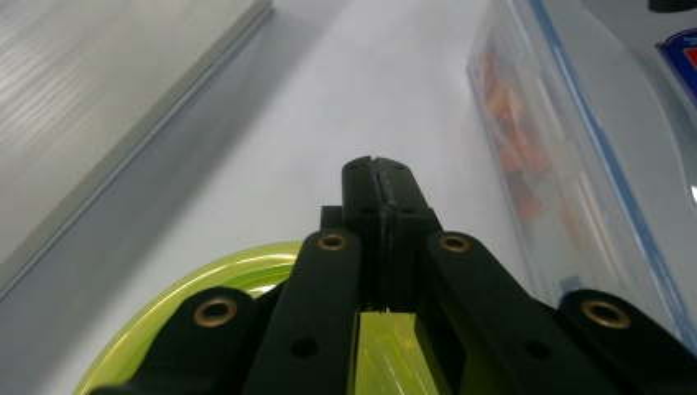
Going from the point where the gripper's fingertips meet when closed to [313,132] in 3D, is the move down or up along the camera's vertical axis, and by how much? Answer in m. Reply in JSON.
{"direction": "up", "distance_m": 0.041}

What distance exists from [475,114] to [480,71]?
23 mm

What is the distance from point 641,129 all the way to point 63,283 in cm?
23.0

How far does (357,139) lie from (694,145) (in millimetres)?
130

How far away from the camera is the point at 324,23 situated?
0.23 m

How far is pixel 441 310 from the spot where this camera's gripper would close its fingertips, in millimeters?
45

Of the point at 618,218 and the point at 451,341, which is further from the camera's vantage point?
the point at 618,218

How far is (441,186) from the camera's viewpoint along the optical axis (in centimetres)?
17.8

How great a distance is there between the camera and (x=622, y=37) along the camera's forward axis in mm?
127

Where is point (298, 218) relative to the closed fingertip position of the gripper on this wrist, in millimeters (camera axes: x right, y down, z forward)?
(-34, 3, 57)

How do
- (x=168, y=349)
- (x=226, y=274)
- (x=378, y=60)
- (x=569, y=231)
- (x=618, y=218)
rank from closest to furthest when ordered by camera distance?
(x=168, y=349)
(x=618, y=218)
(x=569, y=231)
(x=226, y=274)
(x=378, y=60)

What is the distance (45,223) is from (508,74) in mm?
215

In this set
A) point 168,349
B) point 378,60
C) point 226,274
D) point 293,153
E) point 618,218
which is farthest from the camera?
point 378,60

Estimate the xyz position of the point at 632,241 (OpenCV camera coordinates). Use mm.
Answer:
(80, 12, 99)

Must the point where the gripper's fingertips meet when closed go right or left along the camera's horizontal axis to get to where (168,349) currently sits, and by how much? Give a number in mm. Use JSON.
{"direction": "left", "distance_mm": 37}

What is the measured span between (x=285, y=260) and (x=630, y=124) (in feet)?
0.44

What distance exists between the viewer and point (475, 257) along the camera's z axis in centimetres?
7.1

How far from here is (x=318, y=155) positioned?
0.603 ft

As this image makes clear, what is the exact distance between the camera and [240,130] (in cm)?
19.0

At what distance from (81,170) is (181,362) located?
155 millimetres

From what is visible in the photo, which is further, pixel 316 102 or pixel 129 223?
pixel 316 102

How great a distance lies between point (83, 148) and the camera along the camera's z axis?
0.554ft

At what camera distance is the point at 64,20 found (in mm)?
207

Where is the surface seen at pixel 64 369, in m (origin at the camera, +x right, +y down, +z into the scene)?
(-0.113, 0.069, 0.142)

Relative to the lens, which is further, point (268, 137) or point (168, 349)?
point (268, 137)

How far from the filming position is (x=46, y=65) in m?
0.19

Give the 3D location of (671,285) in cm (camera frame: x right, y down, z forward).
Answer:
(8.4, 2.3, 9.1)
